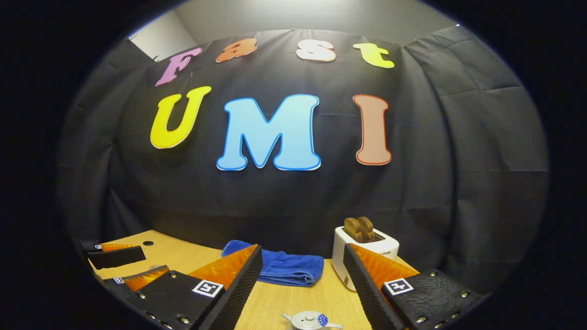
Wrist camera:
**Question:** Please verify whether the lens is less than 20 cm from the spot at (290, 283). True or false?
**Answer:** False

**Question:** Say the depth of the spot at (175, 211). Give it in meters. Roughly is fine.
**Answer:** About 0.50 m.

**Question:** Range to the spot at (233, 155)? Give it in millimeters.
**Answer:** It's about 511 mm away.

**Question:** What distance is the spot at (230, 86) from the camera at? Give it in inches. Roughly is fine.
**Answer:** Close to 22 in.

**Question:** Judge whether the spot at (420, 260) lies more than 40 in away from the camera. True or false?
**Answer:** False

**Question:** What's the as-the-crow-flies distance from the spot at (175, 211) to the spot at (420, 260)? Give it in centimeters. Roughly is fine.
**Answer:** About 100 cm apart.

